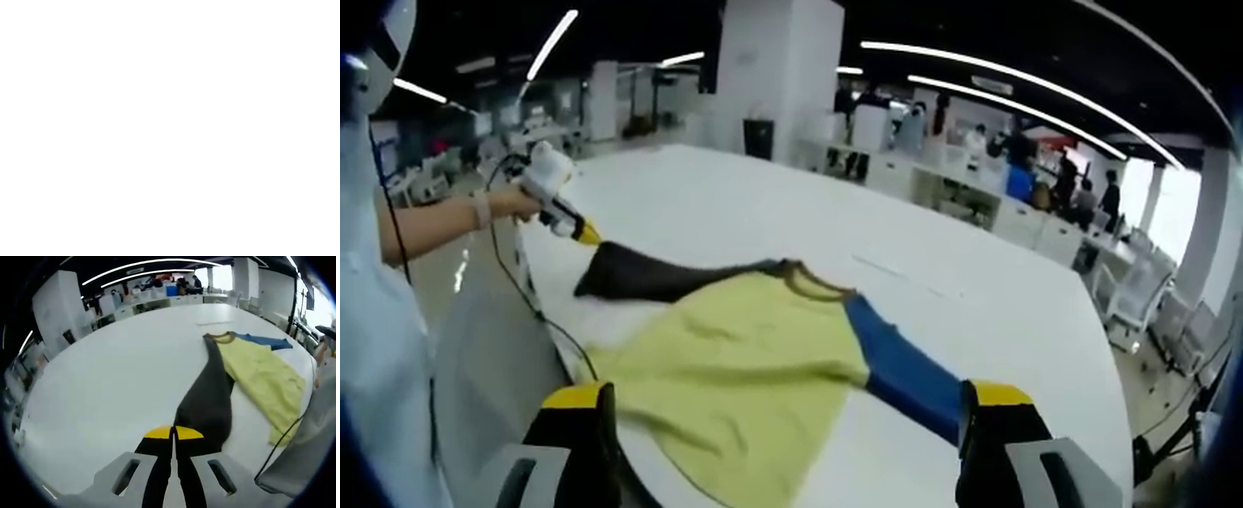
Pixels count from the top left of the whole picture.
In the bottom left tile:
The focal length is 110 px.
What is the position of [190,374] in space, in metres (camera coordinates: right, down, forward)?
(0.046, -0.012, 0.272)

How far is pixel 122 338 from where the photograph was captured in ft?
1.629

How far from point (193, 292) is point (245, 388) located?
2.727 metres

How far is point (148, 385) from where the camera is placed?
26.2 cm

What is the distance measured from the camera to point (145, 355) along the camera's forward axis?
35.3 cm

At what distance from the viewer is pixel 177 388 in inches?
9.67

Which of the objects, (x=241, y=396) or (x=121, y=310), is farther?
(x=121, y=310)

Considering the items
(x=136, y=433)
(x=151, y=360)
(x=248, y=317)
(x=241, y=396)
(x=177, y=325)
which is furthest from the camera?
(x=248, y=317)

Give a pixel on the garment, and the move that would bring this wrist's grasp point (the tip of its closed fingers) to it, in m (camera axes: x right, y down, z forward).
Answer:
(252,368), offset (0.224, -0.077, 0.126)

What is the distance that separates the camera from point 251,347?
0.329 m

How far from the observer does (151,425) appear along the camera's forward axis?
7.57 inches

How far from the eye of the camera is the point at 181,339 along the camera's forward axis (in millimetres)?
404

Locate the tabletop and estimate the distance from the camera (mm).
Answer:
(105,377), 307 mm

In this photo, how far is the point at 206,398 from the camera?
0.196 metres

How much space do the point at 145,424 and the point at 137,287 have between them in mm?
6390

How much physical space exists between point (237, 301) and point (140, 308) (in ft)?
9.670

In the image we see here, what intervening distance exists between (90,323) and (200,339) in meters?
2.479

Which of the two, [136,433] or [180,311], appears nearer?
[136,433]

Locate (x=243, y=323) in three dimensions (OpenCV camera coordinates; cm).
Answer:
(44.9, -35.1, 52.9)
